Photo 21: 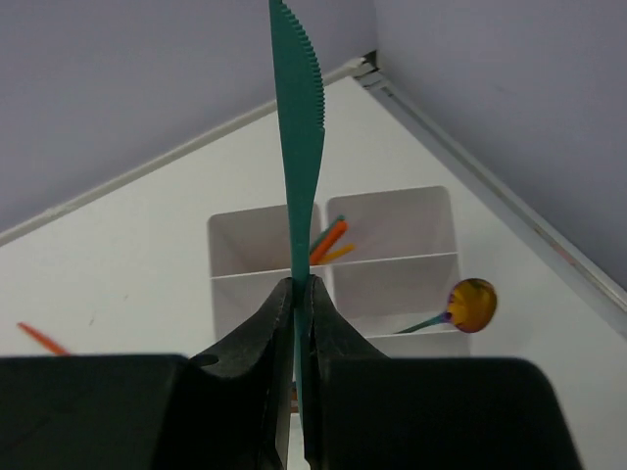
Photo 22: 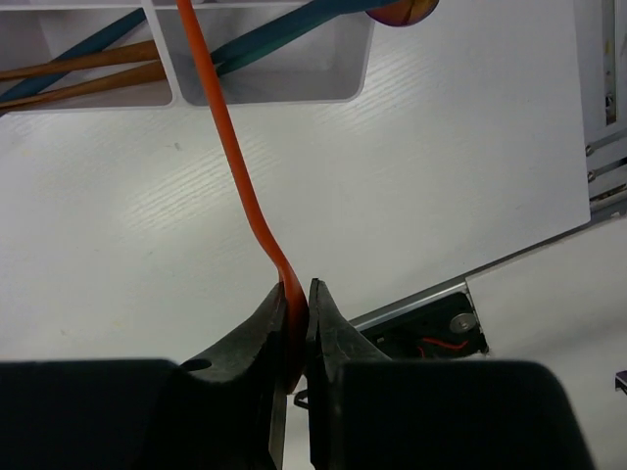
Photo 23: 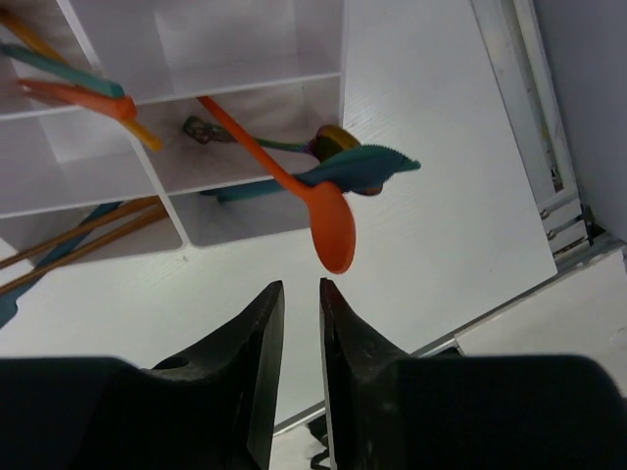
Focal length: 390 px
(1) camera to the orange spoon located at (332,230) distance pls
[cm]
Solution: The orange spoon located at (332,230) appears at a camera distance of 16.7 cm.
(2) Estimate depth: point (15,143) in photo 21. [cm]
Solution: Relative to the camera, point (15,143) in photo 21 sits at a depth of 48.2 cm.
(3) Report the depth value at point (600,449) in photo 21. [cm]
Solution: The range from the camera to point (600,449) in photo 21 is 2.9 cm.
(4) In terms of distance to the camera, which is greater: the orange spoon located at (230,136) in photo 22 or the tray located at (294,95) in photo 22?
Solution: Between the orange spoon located at (230,136) in photo 22 and the tray located at (294,95) in photo 22, the one lying at greater depth is the tray.
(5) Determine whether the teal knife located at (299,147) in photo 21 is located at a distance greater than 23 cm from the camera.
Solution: no
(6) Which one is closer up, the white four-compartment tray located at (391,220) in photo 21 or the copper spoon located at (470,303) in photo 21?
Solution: Of the white four-compartment tray located at (391,220) in photo 21 and the copper spoon located at (470,303) in photo 21, the camera is closer to the copper spoon.
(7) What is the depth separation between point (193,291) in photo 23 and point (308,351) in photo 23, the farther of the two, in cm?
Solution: Relative to the camera, point (308,351) in photo 23 is deeper than point (193,291) in photo 23 by 6.1 cm.
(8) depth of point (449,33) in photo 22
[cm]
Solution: Judging by eye, point (449,33) in photo 22 is 25.8 cm from the camera.
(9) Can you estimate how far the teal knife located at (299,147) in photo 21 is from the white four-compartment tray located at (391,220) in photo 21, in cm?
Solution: Measured in 3D, the distance from the white four-compartment tray located at (391,220) in photo 21 to the teal knife located at (299,147) in photo 21 is 20.6 cm.
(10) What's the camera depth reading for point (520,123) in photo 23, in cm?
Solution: The image puts point (520,123) in photo 23 at a depth of 31.9 cm.
